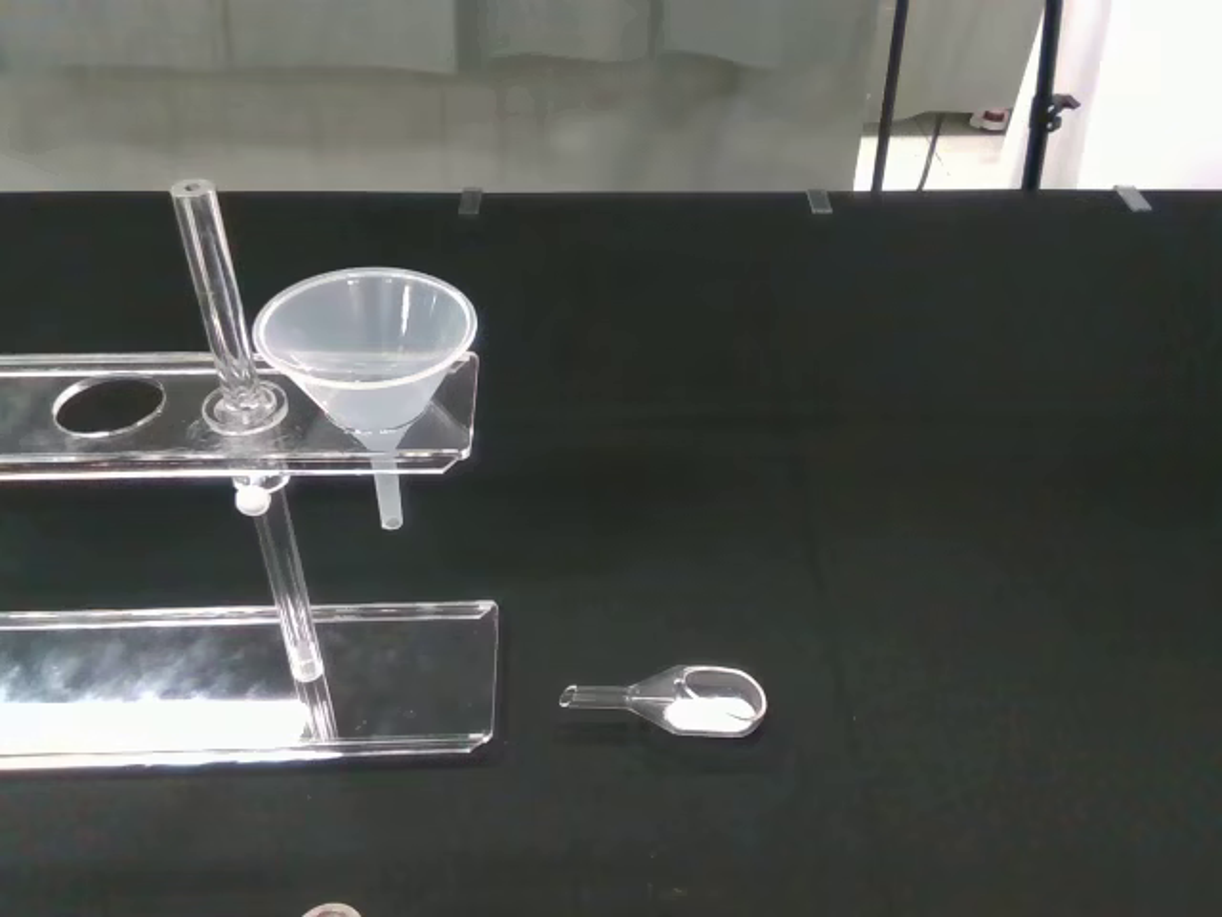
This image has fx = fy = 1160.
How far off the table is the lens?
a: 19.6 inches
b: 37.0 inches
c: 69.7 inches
a

